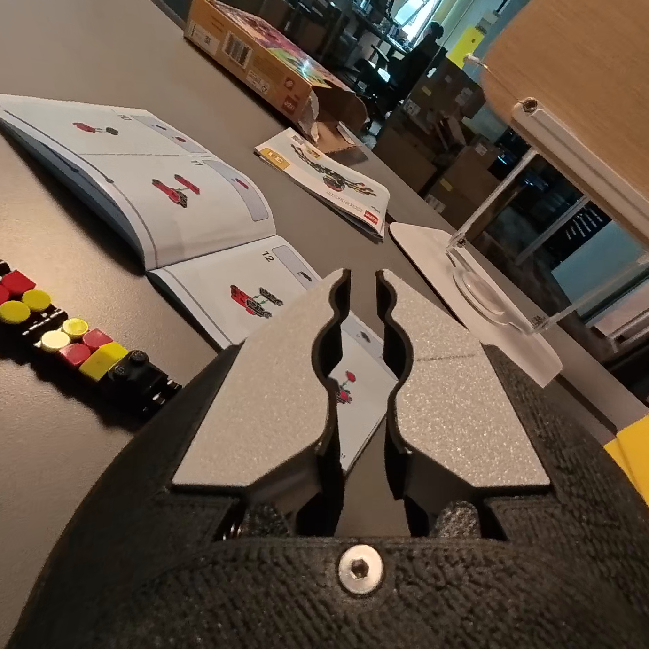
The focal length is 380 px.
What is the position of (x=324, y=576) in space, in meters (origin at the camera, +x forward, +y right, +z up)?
(0.051, 0.001, -0.033)

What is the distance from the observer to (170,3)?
47.1 centimetres

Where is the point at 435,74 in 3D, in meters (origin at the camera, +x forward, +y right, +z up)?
(3.431, 1.087, 2.412)

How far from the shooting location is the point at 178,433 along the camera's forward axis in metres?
0.078

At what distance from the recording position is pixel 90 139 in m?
0.214

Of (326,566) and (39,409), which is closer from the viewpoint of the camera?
(326,566)

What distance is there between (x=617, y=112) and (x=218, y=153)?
1.108 feet

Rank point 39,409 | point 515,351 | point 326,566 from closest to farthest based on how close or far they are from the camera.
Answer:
point 326,566 → point 39,409 → point 515,351

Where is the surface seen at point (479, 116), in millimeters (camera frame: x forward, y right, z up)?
(4299, 1909, 2533)

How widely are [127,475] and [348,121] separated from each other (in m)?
0.553

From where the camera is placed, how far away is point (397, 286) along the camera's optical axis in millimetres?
119

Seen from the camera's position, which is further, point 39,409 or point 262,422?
point 39,409

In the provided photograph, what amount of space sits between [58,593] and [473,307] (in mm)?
378

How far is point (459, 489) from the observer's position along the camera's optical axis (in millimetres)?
64

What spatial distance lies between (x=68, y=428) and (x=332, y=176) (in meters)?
0.326

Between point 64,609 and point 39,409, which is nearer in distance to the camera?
point 64,609

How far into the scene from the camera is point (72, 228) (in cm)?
18.7

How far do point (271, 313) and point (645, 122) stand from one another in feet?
1.142

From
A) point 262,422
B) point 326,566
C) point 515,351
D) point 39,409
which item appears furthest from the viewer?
point 515,351

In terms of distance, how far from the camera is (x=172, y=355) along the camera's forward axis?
172 millimetres

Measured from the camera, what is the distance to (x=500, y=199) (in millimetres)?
2505

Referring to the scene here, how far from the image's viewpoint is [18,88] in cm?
23.0

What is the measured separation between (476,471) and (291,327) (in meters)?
0.059
